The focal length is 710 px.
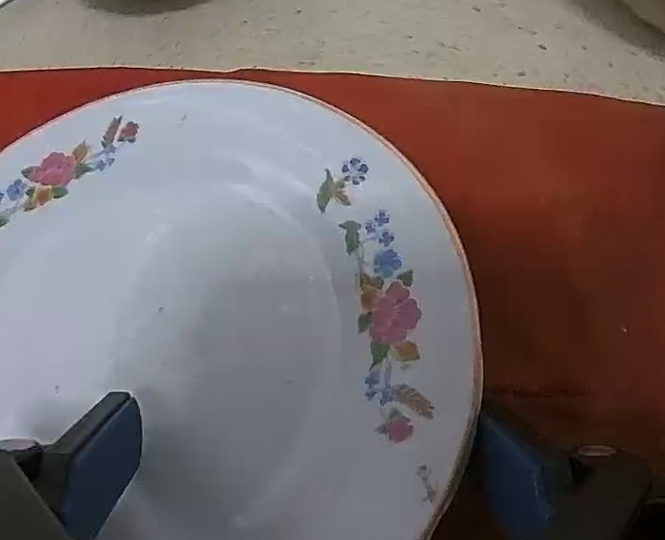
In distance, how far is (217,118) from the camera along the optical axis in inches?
6.89

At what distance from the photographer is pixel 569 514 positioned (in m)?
0.078

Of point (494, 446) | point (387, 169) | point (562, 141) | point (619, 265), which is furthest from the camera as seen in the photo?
point (562, 141)

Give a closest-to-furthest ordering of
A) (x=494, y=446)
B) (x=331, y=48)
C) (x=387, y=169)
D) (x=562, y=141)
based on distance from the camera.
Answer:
(x=494, y=446), (x=387, y=169), (x=562, y=141), (x=331, y=48)

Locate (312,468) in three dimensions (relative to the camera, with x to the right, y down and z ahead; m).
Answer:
(-0.004, 0.039, 0.139)

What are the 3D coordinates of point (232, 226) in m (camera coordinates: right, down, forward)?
(-0.023, -0.010, 0.169)

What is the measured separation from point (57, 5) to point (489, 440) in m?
0.279

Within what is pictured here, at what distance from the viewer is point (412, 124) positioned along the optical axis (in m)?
0.210

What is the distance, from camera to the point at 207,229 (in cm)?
17.1

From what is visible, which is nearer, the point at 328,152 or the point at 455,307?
the point at 455,307

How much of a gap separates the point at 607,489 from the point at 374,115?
0.500 ft

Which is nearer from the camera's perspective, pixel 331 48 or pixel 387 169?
pixel 387 169

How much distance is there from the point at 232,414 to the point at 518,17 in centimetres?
17.1

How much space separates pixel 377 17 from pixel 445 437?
0.174 metres

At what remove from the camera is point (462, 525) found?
143mm

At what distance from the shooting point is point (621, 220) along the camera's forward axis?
18.1cm

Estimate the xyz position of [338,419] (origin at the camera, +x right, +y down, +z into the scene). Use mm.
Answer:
(1, 30, 141)

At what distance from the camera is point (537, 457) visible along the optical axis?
0.332 ft

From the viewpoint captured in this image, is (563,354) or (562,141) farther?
(562,141)

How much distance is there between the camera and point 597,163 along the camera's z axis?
190mm

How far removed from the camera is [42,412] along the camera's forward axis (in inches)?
6.36

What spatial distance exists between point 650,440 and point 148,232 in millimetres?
131

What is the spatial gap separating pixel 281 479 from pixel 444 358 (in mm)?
41
